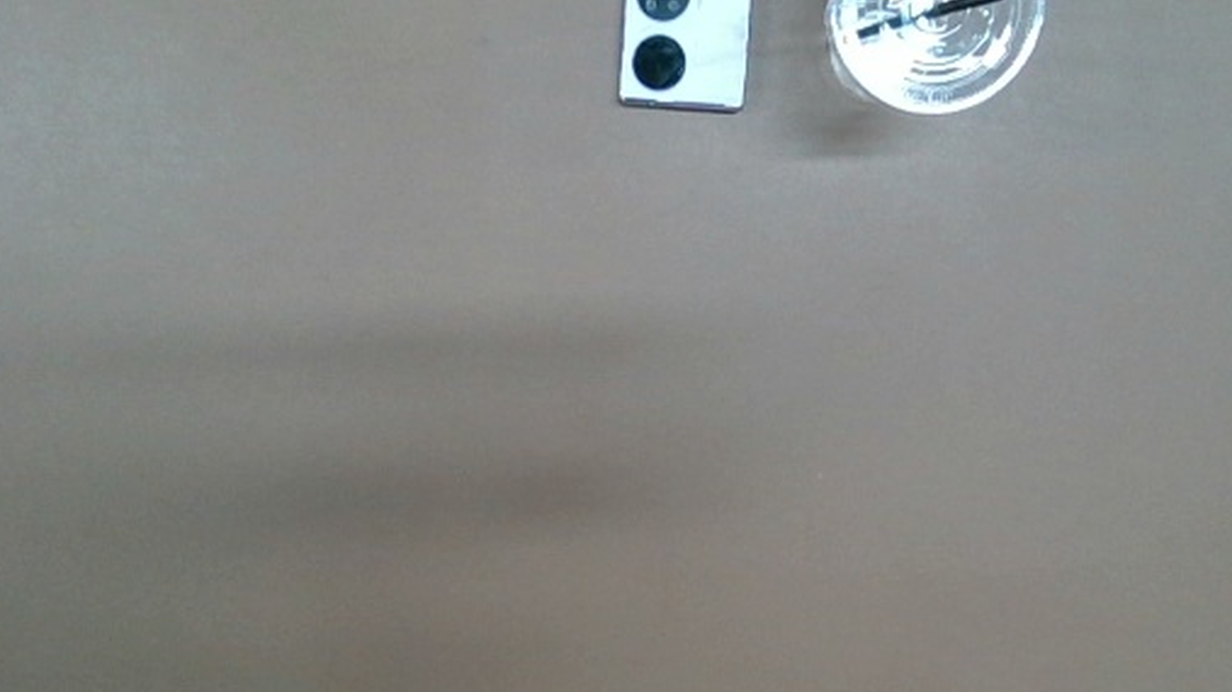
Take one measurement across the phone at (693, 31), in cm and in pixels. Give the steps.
Physical size ≈ 7.5 cm
Edges: (622, 28), (748, 35)
Size in the image = √((748 − 622)² + (35 − 28)²) = 126 px
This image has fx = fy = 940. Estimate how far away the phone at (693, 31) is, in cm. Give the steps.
Depth = focal length × physical size ÷ size in the image = 940 × 7.5 ÷ 126 = 56.0 cm
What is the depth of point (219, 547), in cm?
64.5
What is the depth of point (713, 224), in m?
0.590
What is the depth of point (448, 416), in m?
0.620
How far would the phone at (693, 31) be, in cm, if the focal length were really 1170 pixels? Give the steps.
Depth = focal length × physical size ÷ size in the image = 1170 × 7.5 ÷ 126 = 69.6 cm
